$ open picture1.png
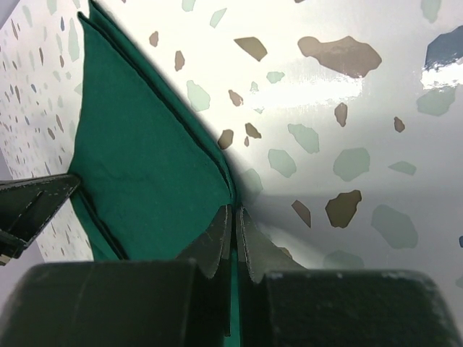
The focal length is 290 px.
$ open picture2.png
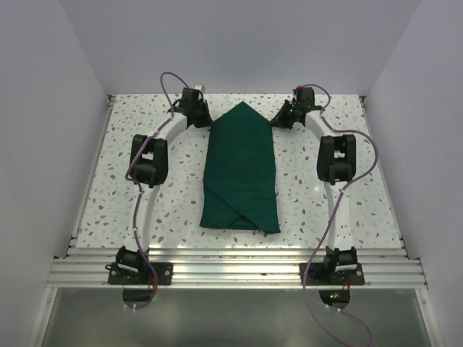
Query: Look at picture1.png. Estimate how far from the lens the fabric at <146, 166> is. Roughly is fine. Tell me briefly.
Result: That's 8 inches.
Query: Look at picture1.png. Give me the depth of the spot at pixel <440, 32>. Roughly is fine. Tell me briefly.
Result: Somewhere near 3 inches.
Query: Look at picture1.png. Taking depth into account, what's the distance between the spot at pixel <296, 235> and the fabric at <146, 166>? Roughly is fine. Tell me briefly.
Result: approx 5 inches
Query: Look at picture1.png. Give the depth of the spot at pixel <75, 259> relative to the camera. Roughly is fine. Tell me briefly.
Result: 18 inches or so.
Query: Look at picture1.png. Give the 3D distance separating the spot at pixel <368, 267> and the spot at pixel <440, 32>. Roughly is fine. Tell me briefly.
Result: Looks like 3 inches.
